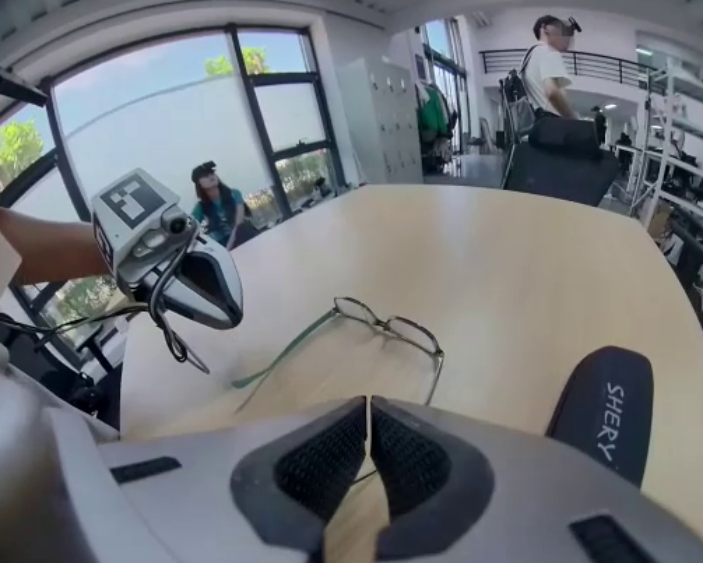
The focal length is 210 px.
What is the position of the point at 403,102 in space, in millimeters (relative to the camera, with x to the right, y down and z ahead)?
(553, -2092, 2031)

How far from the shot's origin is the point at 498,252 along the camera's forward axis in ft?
1.017

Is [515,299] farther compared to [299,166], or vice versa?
[299,166]

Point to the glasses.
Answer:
(385,324)

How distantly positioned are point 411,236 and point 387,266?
11.0cm

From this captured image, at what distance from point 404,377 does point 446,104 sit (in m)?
4.038

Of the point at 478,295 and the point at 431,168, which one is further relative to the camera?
the point at 431,168

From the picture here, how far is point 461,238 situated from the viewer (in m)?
0.369

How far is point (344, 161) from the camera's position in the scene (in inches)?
100.19

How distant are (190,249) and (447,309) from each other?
12.29 inches

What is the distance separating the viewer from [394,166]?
2299 millimetres

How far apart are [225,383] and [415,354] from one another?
0.236 metres

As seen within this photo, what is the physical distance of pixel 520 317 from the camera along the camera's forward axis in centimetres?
19.9

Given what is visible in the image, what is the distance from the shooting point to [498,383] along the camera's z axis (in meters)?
0.152

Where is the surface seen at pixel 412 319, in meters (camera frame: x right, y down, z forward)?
(0.074, 0.045, 0.245)

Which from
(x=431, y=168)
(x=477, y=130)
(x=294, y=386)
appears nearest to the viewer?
(x=294, y=386)

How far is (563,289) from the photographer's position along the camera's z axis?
20.7 centimetres

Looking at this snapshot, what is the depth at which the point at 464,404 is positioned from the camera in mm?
149
